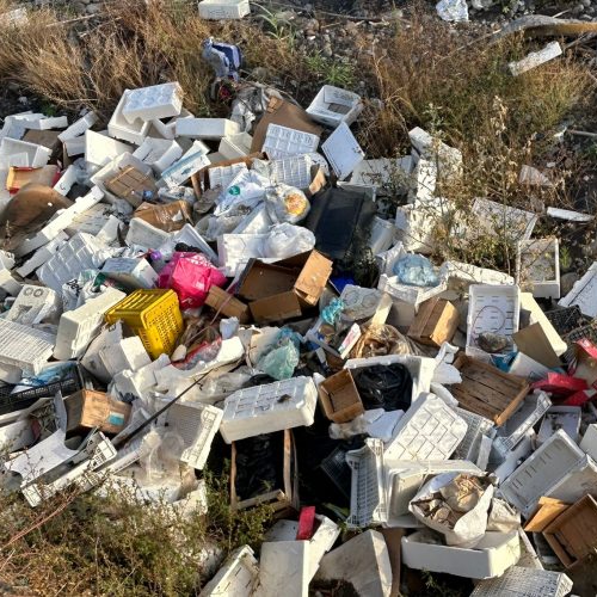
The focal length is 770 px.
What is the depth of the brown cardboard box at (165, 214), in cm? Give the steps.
Edges: (133, 217), (190, 212)
Physical size ≈ 36.1 cm
Size in pixels = √((190 − 133)² + (217 − 212)²) = 57 px
Depth = focal length × physical size ÷ size in pixels = 770 × 36.1 ÷ 57 = 487.7 cm
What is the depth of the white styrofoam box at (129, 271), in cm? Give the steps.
Edges: (100, 272), (157, 274)
Physical size ≈ 32.2 cm
Size in pixels = √((157 − 100)² + (274 − 272)²) = 57 px
Depth = focal length × physical size ÷ size in pixels = 770 × 32.2 ÷ 57 = 435.0 cm
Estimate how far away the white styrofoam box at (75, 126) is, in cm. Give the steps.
Edges: (60, 141), (97, 114)
Physical size ≈ 32.9 cm
Size in pixels = √((97 − 60)² + (141 − 114)²) = 46 px
Depth = focal length × physical size ÷ size in pixels = 770 × 32.9 ÷ 46 = 550.7 cm
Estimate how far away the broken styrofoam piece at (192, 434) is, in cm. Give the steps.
Edges: (210, 405), (186, 466)
Physical size ≈ 30.1 cm
Size in pixels = √((210 − 186)² + (466 − 405)²) = 66 px
Depth = focal length × physical size ÷ size in pixels = 770 × 30.1 ÷ 66 = 351.2 cm
